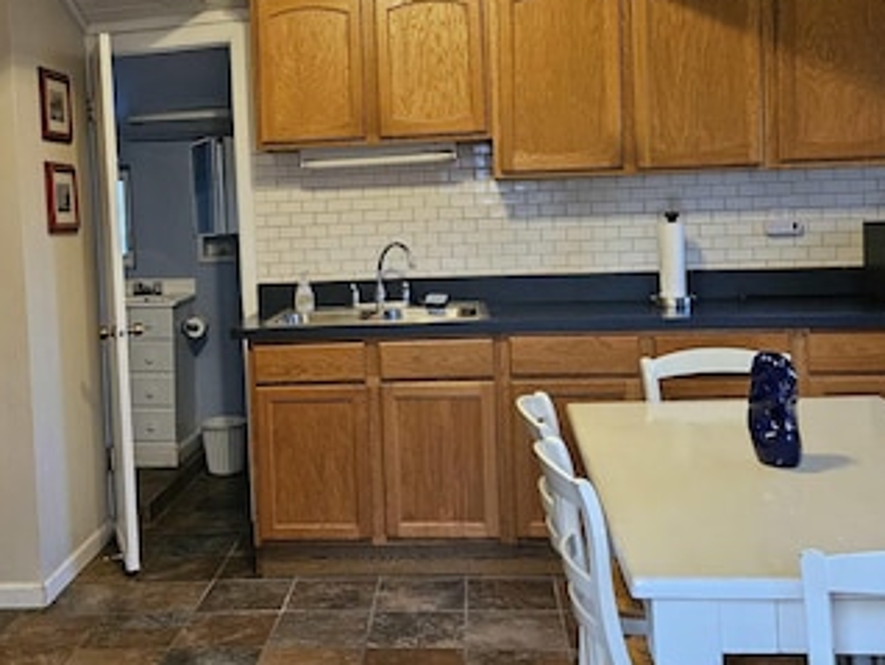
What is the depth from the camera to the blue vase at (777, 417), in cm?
227.3
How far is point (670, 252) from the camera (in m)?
4.09
